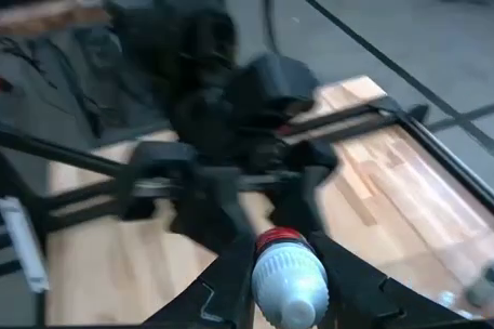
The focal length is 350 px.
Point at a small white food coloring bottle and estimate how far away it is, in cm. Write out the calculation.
Location: (288, 284)
Opposite edges: (252, 279), (326, 279)
Apparent span = 326 - 252 = 74 px
Real span ≈ 1.6 cm
Distance = focal length · real span / apparent span = 350 · 1.6 / 74 = 7.6 cm
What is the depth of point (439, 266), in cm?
53.9
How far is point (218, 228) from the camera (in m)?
0.213
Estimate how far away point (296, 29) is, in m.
2.902
